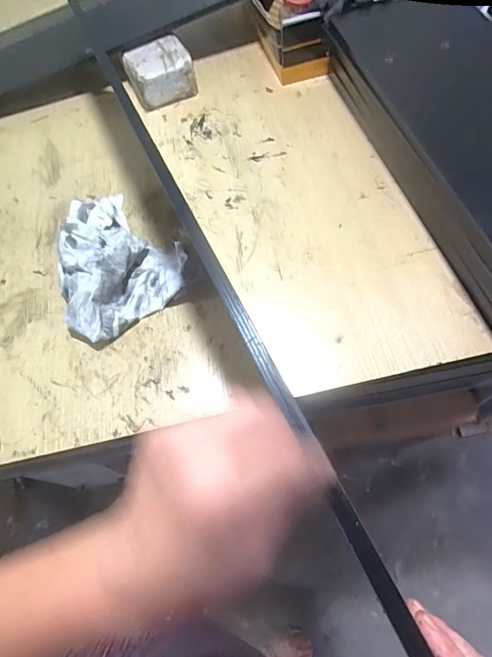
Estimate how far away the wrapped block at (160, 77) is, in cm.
76.8
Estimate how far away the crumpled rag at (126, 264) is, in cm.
59.3
